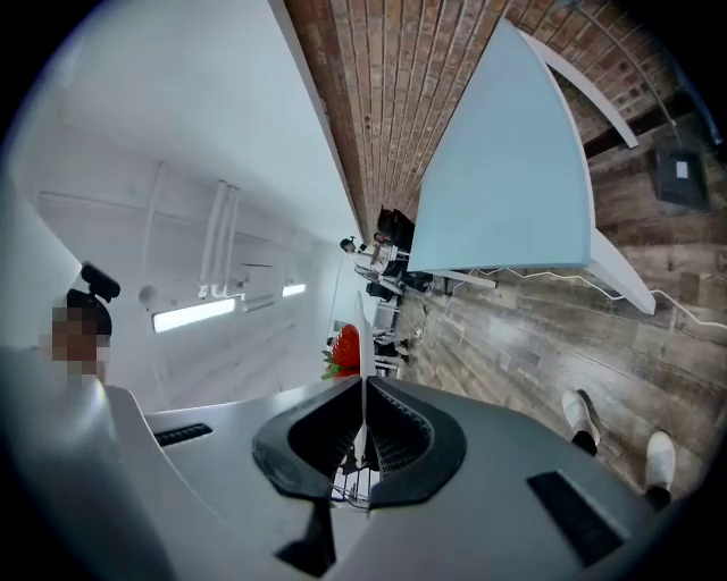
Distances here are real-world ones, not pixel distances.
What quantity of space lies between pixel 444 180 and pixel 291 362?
5769 mm

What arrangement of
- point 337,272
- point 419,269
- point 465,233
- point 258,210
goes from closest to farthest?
point 465,233, point 419,269, point 258,210, point 337,272

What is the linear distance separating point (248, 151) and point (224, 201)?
0.913 meters

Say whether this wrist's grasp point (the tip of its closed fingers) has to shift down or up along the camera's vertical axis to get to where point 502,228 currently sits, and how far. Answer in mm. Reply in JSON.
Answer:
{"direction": "up", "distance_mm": 188}

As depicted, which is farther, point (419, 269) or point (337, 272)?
point (337, 272)

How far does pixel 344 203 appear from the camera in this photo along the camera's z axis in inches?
73.84

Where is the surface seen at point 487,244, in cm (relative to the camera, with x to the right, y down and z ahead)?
(31.4, -11.1, 36.5)

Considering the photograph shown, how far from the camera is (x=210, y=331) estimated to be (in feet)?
6.745

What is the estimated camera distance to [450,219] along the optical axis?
61.2cm

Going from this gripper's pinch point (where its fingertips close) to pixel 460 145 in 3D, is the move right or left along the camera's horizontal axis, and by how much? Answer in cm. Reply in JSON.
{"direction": "right", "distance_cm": 41.3}

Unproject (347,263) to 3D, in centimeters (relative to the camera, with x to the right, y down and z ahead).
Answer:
(-45.5, -72.3, 487.2)

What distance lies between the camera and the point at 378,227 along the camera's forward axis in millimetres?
1500

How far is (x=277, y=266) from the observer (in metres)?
3.522

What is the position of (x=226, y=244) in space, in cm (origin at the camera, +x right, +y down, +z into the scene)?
(-161.8, -52.8, 168.1)

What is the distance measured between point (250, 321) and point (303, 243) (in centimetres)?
249.4

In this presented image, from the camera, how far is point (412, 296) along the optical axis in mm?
3693

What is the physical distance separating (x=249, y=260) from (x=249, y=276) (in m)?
0.413

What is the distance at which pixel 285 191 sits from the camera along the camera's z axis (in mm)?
1694

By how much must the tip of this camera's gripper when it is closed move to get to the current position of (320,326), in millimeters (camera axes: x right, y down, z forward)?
(-1275, 1097, 4968)

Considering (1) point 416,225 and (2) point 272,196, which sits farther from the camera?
(2) point 272,196

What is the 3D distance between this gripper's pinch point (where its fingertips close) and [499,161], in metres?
0.546

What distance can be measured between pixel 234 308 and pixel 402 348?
9.685ft

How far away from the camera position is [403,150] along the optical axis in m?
0.972

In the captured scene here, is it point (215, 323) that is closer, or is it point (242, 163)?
point (242, 163)

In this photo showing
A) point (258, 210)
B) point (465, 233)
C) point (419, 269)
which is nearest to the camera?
point (465, 233)

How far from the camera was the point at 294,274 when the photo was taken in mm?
4328

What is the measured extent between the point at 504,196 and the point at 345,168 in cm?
144.9
